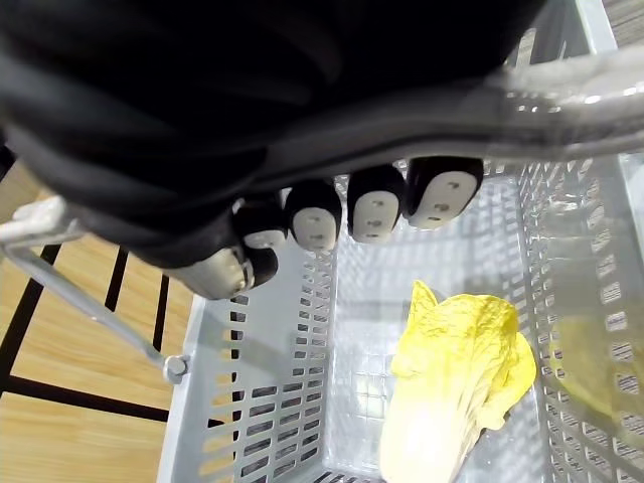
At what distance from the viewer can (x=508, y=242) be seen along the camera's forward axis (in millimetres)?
299

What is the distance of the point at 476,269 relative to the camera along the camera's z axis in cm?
30.6

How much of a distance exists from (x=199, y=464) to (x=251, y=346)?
79 mm

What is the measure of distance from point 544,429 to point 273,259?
0.922 ft

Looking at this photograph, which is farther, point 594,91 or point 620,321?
point 620,321

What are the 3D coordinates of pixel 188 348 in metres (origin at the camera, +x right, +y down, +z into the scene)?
(-0.081, 0.062, 0.196)

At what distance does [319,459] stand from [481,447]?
0.153 m

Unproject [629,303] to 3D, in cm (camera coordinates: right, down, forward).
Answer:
(12.8, 2.0, 12.1)

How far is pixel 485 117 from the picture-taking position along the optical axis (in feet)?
0.189

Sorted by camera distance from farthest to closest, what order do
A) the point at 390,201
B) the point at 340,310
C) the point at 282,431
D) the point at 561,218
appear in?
the point at 340,310 → the point at 282,431 → the point at 561,218 → the point at 390,201

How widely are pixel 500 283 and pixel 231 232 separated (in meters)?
0.294

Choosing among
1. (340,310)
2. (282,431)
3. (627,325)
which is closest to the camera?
(627,325)

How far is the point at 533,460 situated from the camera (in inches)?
9.87

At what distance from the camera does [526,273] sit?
278 millimetres

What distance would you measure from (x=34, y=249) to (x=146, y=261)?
0.346ft

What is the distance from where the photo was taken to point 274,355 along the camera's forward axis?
0.860ft

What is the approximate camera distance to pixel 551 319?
0.211 m

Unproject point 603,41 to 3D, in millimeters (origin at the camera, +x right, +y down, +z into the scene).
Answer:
(130, -95, 132)

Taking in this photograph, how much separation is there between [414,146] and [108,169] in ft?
0.191

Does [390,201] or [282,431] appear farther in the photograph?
[282,431]

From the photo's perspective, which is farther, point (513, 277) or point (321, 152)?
point (513, 277)

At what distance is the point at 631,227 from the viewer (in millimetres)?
116

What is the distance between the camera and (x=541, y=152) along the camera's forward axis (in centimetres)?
6.1
